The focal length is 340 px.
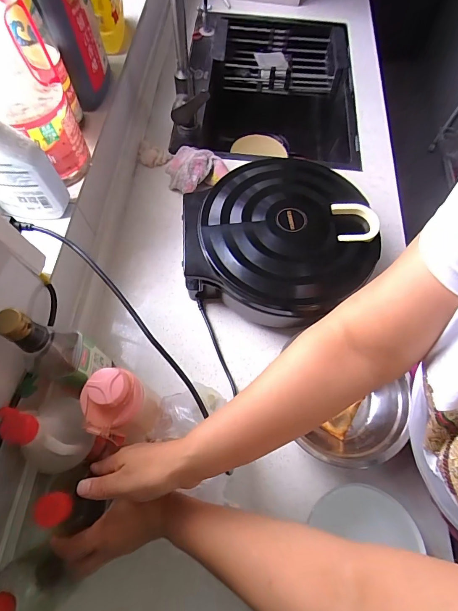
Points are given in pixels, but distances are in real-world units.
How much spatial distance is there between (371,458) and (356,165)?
630mm

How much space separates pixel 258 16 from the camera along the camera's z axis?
2.894ft

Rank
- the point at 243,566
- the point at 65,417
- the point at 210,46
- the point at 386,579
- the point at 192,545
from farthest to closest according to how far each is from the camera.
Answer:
the point at 210,46
the point at 65,417
the point at 192,545
the point at 243,566
the point at 386,579

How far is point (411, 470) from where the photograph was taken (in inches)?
21.09

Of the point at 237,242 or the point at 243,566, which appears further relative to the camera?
the point at 237,242

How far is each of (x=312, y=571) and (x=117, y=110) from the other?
813mm

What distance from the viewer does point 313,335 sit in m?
0.35

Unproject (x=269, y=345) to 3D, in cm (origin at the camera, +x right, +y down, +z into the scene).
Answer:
(7.4, 7.1, 60.4)

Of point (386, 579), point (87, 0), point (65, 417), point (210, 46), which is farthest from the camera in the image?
point (210, 46)

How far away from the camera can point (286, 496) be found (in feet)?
1.67

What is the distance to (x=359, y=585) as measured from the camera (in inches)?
10.17

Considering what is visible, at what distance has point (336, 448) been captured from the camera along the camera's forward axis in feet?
1.74

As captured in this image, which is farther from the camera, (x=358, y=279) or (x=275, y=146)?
(x=275, y=146)

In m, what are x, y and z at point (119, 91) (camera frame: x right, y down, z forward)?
(-0.227, -0.445, 0.698)

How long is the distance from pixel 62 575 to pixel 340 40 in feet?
4.36

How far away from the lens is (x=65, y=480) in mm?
399

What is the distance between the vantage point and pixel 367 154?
800 mm

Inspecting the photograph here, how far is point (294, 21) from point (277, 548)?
116.2 cm

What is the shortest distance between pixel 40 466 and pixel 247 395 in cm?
26.7

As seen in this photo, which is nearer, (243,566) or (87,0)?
(243,566)

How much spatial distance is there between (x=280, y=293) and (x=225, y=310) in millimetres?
141

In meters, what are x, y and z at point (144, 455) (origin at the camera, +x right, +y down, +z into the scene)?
(-0.085, 0.152, 0.340)

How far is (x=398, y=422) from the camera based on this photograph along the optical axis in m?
0.50
